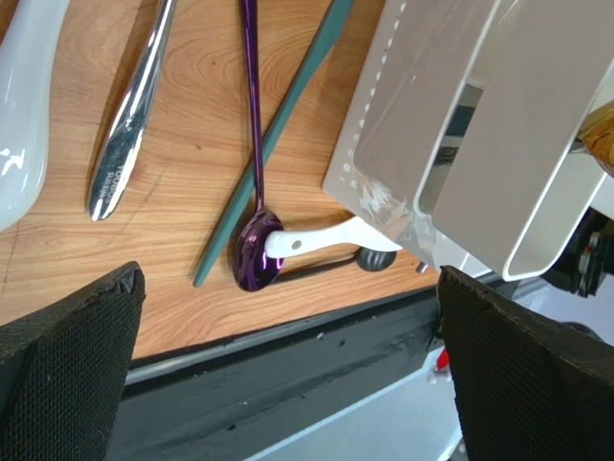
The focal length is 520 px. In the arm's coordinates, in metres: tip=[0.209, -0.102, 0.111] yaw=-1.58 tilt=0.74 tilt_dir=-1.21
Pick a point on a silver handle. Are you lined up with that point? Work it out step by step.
Silver handle: at (118, 155)
Going straight down, the gripper lands at: (127, 139)
Offset right in the image ≈ -0.005 m
Offset up in the image ≈ -0.006 m
Image right, in the arm's axes = (cos(yaw), sin(yaw)) = (cos(-1.58), sin(-1.58)) = (-0.009, -1.000)
Image up, in the arm's axes = (-sin(yaw), cos(yaw)) = (1.000, -0.009)
Move = offset right * image right + offset up * image up = -0.005 * (-0.009, -1.000) + (-0.006) * (1.000, -0.009) = (-0.006, 0.005) m
Target = tip + move = (0.209, -0.102) + (-0.006, 0.005) = (0.203, -0.097) m
Distance to move = sqrt((-0.006)^2 + 0.005^2) = 0.008 m
Lined up (within 0.02 m)? 0.008 < 0.02, so yes
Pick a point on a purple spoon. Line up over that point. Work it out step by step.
Purple spoon: at (257, 267)
Going straight down, the gripper lands at: (127, 139)
Offset right in the image ≈ 0.060 m
Offset up in the image ≈ -0.103 m
Image right, in the arm's axes = (cos(yaw), sin(yaw)) = (cos(-1.58), sin(-1.58)) = (-0.009, -1.000)
Image up, in the arm's axes = (-sin(yaw), cos(yaw)) = (1.000, -0.009)
Move = offset right * image right + offset up * image up = 0.060 * (-0.009, -1.000) + (-0.103) * (1.000, -0.009) = (-0.104, -0.059) m
Target = tip + move = (0.209, -0.102) + (-0.104, -0.059) = (0.105, -0.161) m
Distance to move = sqrt((-0.104)^2 + (-0.059)^2) = 0.120 m
Lined up before the move (within 0.02 m)? 0.120 >= 0.02, so no
